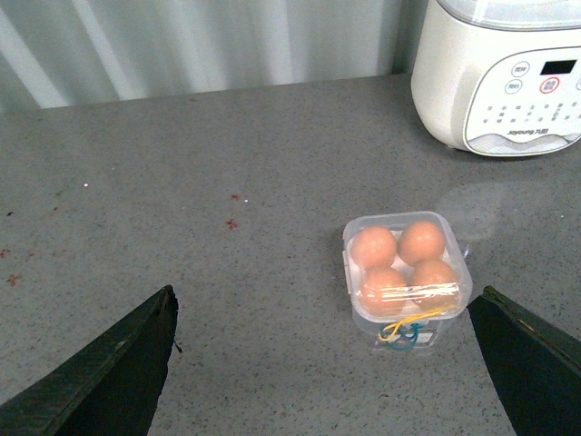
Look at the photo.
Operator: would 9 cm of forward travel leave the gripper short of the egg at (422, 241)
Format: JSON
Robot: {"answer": true}
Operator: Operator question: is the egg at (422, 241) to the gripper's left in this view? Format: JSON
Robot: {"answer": false}
